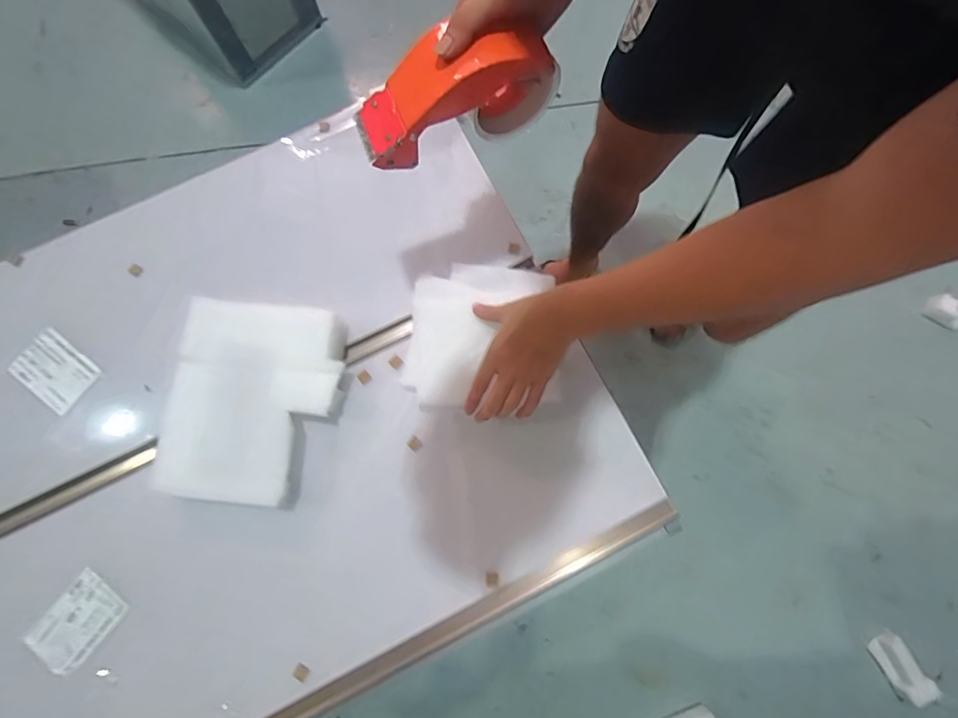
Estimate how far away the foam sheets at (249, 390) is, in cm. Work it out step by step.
Edge pixels: (272, 305), (231, 503)
Physical size ≈ 25.4 cm
Size in pixels = √((272 − 231)² + (503 − 305)²) = 202 px
Focal length ≈ 450 px
Depth = focal length × physical size ÷ size in pixels = 450 × 25.4 ÷ 202 = 56.6 cm
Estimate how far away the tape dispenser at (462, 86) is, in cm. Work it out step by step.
Edge pixels: (355, 122), (550, 52)
Physical size ≈ 17.9 cm
Size in pixels = √((550 − 355)² + (122 − 52)²) = 207 px
Depth = focal length × physical size ÷ size in pixels = 450 × 17.9 ÷ 207 = 38.9 cm
